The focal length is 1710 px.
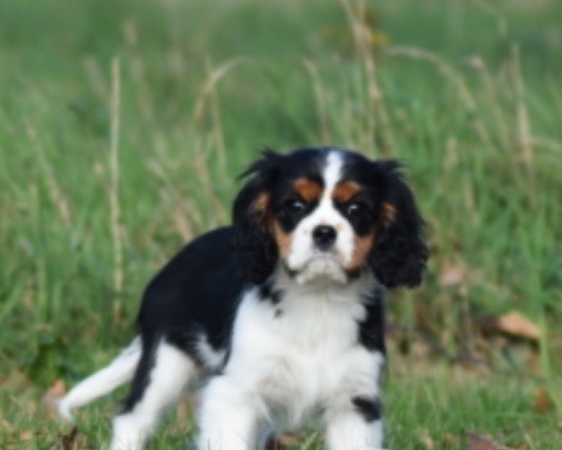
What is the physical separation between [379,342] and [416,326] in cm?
187

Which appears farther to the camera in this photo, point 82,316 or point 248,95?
point 248,95

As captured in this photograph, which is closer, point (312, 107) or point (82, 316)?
point (82, 316)

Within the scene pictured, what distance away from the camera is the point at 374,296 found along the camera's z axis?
5259 millimetres

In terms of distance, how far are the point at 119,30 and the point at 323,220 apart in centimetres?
752

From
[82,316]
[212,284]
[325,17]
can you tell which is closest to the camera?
[212,284]

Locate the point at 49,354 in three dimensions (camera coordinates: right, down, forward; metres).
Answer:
(-0.88, 0.49, 6.54)

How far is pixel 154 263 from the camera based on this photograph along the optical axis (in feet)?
23.0

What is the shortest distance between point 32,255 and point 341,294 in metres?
2.03

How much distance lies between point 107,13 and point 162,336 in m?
7.36

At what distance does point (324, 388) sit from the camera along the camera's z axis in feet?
16.5

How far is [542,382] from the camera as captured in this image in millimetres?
6638

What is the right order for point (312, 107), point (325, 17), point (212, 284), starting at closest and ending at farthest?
point (212, 284), point (312, 107), point (325, 17)

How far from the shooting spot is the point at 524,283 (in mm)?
7137

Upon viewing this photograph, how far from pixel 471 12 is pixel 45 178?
20.4ft

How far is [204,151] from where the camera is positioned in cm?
757

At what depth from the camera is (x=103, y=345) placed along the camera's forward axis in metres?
6.70

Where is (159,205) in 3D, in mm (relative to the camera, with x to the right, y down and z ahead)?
(-514, -81, 7276)

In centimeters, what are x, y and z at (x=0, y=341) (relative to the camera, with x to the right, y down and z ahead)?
(-108, 45, 658)

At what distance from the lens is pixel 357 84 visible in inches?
301

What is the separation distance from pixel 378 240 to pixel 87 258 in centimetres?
196

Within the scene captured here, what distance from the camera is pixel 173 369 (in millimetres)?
5341

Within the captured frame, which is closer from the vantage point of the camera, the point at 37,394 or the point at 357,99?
the point at 37,394
